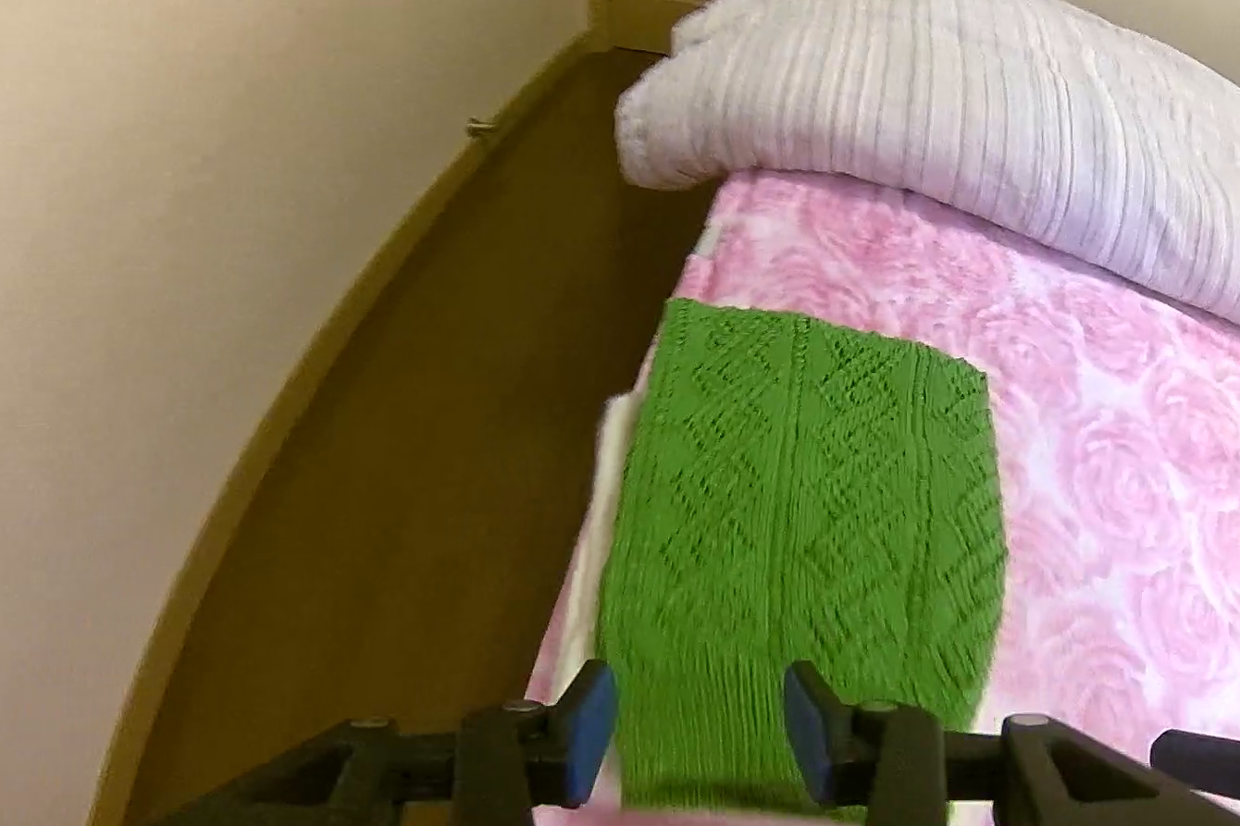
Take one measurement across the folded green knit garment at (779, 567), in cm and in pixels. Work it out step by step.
Real span ≈ 19.4 cm
Edges: (611, 546), (1002, 595)
Span in the image = sqrt((1002 - 611)^2 + (595 - 546)^2) = 394 px
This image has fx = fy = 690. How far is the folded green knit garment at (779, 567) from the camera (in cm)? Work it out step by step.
Distance = focal length * real span / span in the image = 690 * 19.4 / 394 = 34.0 cm
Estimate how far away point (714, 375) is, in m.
0.394
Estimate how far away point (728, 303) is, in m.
0.537
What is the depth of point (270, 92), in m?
0.837
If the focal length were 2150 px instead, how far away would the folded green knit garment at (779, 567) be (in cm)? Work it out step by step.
Distance = focal length * real span / span in the image = 2150 * 19.4 / 394 = 105.9 cm
